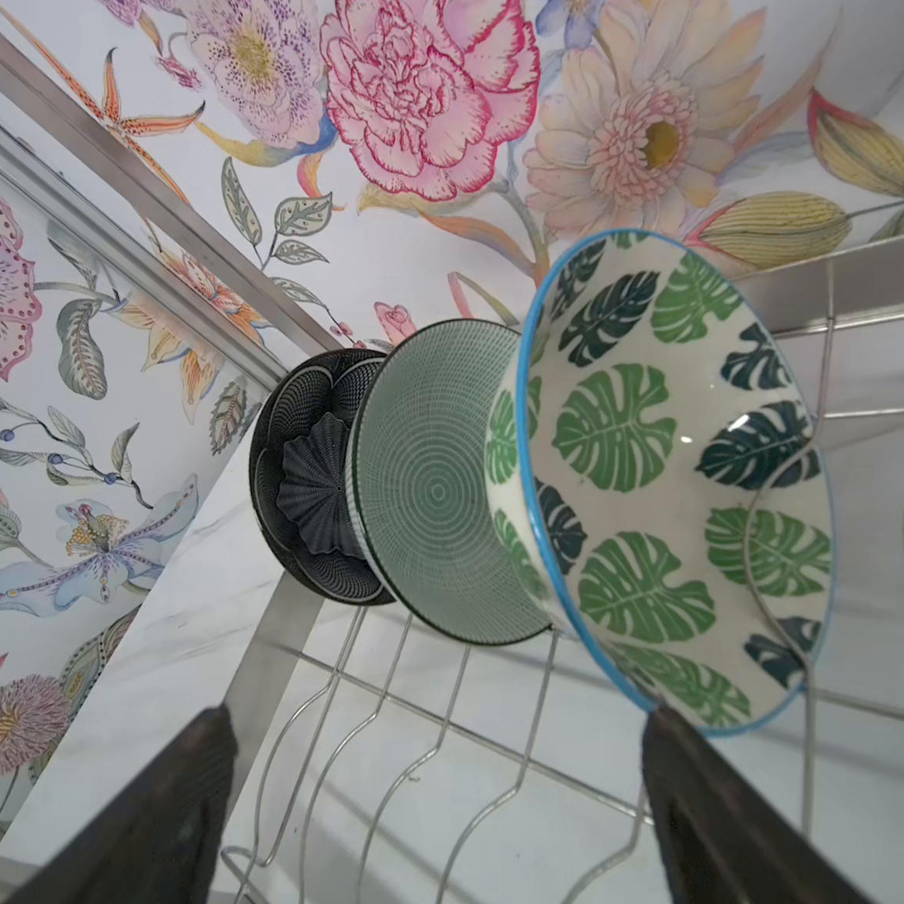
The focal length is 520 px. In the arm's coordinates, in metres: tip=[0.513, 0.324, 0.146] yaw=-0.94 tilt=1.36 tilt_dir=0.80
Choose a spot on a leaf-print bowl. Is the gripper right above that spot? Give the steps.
Leaf-print bowl: pixel (648, 405)
Where the gripper would land: (679, 864)
Error right in the picture ≈ 0.054 m (measured in the arm's xy plane; from this camera angle, the point appears left of the landing spot)
Error up in the picture ≈ 0.109 m
Picture right, in the arm's axes = (cos(yaw), sin(yaw)) = (cos(-0.94), sin(-0.94)) = (0.590, -0.808)
Picture up, in the arm's axes = (-sin(yaw), cos(yaw)) = (0.808, 0.590)
Move = error right × picture right + error up × picture up = 0.054 × (0.590, -0.808) + 0.109 × (0.808, 0.590) = (0.120, 0.021) m
Goal = tip + move = (0.513, 0.324) + (0.120, 0.021) = (0.633, 0.345) m
Length of the move = √(0.120² + 0.021²) = 0.122 m
Lined up (within 0.02 m)? 0.122 ≥ 0.02, so no
